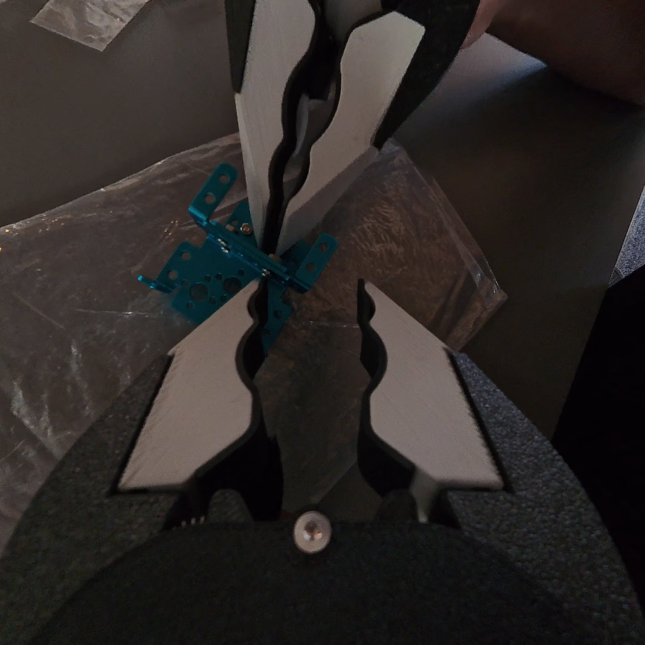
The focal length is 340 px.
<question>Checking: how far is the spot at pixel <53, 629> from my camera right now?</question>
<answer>4.2 cm</answer>
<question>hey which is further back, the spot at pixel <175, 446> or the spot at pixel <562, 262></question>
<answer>the spot at pixel <562, 262></answer>
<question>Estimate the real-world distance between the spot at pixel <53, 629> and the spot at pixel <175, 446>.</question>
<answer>2.9 cm</answer>
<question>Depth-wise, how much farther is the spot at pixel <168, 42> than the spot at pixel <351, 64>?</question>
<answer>7.3 cm</answer>
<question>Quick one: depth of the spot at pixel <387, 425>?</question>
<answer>7.4 cm</answer>
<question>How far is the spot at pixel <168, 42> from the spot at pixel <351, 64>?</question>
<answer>14.5 cm</answer>
